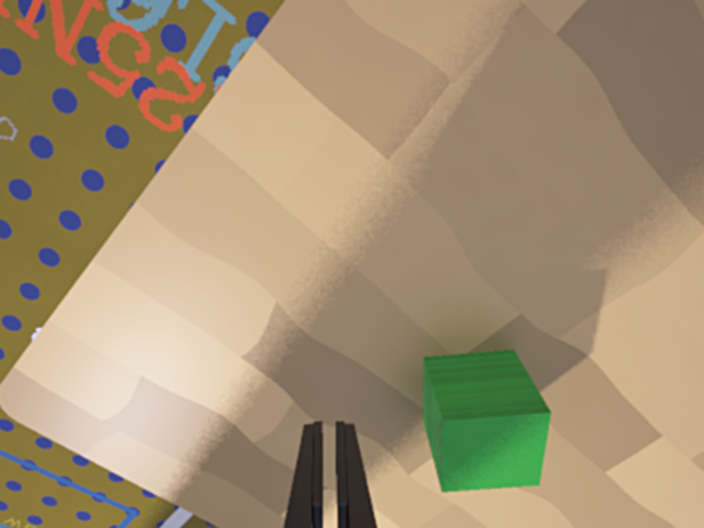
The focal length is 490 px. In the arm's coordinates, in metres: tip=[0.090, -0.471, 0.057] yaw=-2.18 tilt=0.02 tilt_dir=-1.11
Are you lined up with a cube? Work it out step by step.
Cube: at (483, 421)
Where the gripper would land: (326, 330)
Gap right in the picture ≈ 0.045 m
Gap up in the picture ≈ -0.012 m
Picture right, in the arm's axes = (cos(yaw), sin(yaw)) = (cos(-2.18), sin(-2.18)) = (-0.572, -0.820)
Picture up, in the arm's axes = (-sin(yaw), cos(yaw)) = (0.820, -0.572)
Move = gap right × picture right + gap up × picture up = 0.045 × (-0.572, -0.820) + (-0.012) × (0.820, -0.572) = (-0.036, -0.030) m
Target = tip + move = (0.090, -0.471) + (-0.036, -0.030) = (0.054, -0.501) m
Distance to move = √((-0.036)² + (-0.030)²) = 0.047 m
Lined up (within 0.02 m)? 0.047 ≥ 0.02, so no
